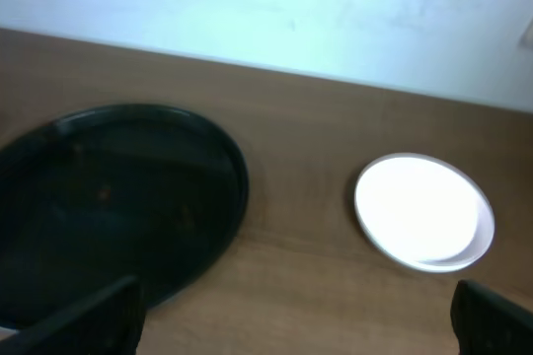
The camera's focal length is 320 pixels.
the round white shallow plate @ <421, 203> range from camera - 47.4 centimetres
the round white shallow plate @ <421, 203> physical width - 19.2 centimetres
